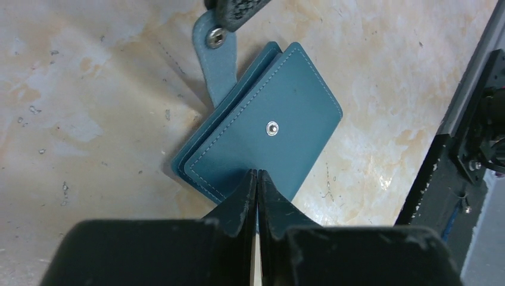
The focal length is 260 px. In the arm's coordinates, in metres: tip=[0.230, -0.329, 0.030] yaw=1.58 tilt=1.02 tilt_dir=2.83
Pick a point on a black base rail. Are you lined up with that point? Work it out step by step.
Black base rail: at (470, 118)
Going straight down, the gripper lands at: (242, 174)
Offset right in the picture ≈ 0.305 m
Offset up in the picture ≈ 0.061 m
Picture right, in the arm's axes = (cos(yaw), sin(yaw)) = (cos(1.58), sin(1.58)) = (-0.009, 1.000)
Picture up, in the arm's axes = (-sin(yaw), cos(yaw)) = (-1.000, -0.009)
Move = offset right × picture right + offset up × picture up = 0.305 × (-0.009, 1.000) + 0.061 × (-1.000, -0.009) = (-0.064, 0.304) m
Goal = tip + move = (0.230, -0.329) + (-0.064, 0.304) = (0.166, -0.025) m
Distance to move = √((-0.064)² + 0.304²) = 0.311 m
Lined up (within 0.02 m)? 0.311 ≥ 0.02, so no
